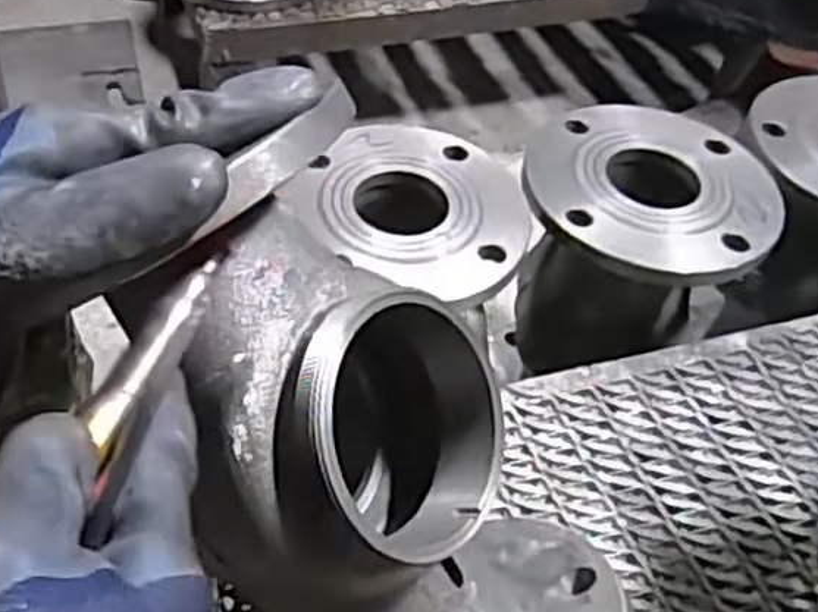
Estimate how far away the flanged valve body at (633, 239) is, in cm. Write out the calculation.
Opposite edges: (530, 207), (785, 207)
True size ≈ 19.4 cm
Size in the image = 785 − 530 = 255 px
Focal length ≈ 950 px
Distance = focal length × true size ÷ size in the image = 950 × 19.4 ÷ 255 = 72.3 cm
